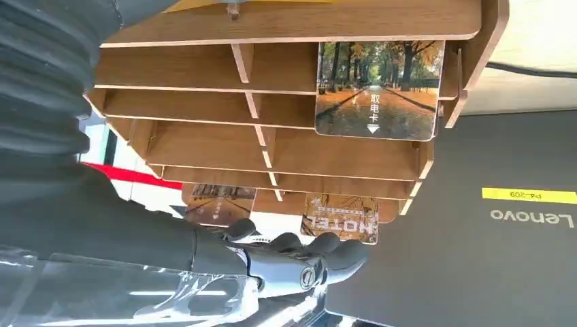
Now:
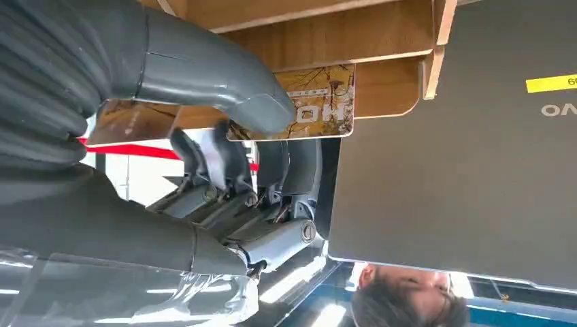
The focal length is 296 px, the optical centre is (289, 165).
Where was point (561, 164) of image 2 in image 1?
[501, 255]
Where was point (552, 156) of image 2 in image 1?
[496, 248]
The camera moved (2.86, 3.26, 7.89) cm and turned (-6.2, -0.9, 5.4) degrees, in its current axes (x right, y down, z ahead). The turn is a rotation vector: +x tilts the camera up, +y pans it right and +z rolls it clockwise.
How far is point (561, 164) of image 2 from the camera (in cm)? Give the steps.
Same point in image 1: (501, 255)
Lens distortion: small
Without the rotation = (501, 255) rotated by (6.2, 0.9, -5.4) degrees = (509, 202)
Shift in x = 509 - 561 = -52 px
Pixels from centre = 509 - 289 = 220 px
Depth = (focal length * move right - pixels from centre * move ahead) / shift = (296 * 2.86 - 220 * 7.89) / (-52) = (846.56 - 1735.8) / (-52) = -889.24 / (-52) = 17.1 cm
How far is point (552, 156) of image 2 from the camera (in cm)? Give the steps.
Same point in image 1: (496, 248)
Lens distortion: small
Without the rotation = (496, 248) rotated by (6.2, 0.9, -5.4) degrees = (504, 195)
Shift in x = 504 - 552 = -48 px
Pixels from centre = 504 - 289 = 215 px
Depth = (focal length * move right - pixels from centre * move ahead) / shift = (296 * 2.86 - 215 * 7.89) / (-48) = (846.56 - 1696.35) / (-48) = -849.79 / (-48) = 17.7 cm
